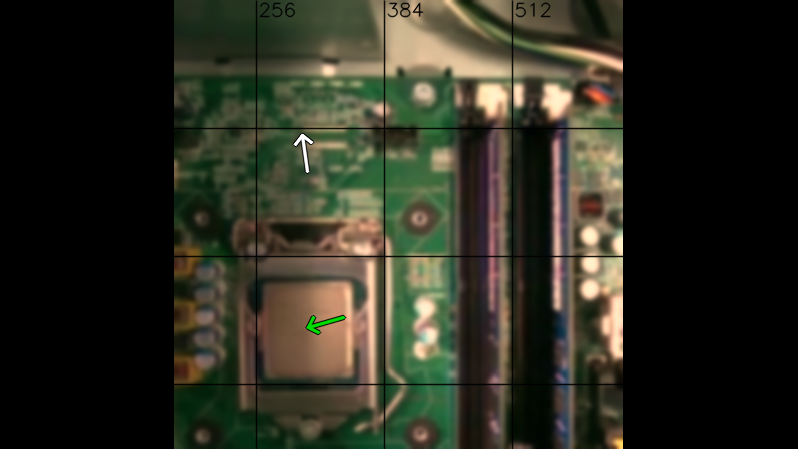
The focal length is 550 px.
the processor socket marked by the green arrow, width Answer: 1.2in
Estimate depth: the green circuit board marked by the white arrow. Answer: 7.5in
